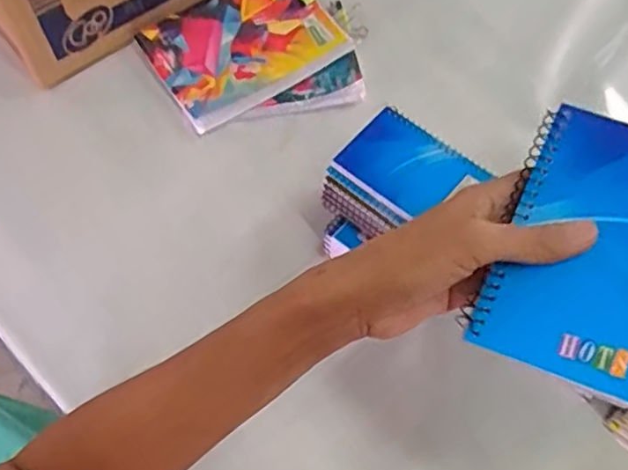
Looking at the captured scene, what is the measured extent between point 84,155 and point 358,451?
41.9cm

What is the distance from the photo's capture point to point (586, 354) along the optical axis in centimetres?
28.5

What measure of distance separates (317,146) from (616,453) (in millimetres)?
421

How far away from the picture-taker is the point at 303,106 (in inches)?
27.51

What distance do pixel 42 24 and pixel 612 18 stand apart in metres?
0.616

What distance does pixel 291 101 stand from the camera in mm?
700

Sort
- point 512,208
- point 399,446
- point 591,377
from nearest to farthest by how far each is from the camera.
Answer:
1. point 591,377
2. point 512,208
3. point 399,446

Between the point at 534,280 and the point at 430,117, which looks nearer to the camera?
the point at 534,280

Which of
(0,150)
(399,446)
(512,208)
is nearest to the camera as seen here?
(512,208)

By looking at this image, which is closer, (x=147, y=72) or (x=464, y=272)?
(x=464, y=272)

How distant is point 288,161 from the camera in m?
0.688

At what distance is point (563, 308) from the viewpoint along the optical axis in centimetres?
29.6

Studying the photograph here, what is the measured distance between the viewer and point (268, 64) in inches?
27.84

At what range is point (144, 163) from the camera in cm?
68.0

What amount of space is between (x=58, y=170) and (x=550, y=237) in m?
0.543

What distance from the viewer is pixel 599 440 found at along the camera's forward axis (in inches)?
21.54

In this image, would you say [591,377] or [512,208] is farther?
[512,208]

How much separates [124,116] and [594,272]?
0.529 m

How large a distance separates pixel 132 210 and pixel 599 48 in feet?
1.792

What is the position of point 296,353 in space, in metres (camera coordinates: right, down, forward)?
(-0.009, 0.062, 0.321)

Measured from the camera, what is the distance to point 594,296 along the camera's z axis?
0.293m

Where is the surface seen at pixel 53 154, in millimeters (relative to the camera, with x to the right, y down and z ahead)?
(-276, -82, 683)

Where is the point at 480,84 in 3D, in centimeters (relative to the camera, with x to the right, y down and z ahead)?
(17.7, -15.7, 69.6)
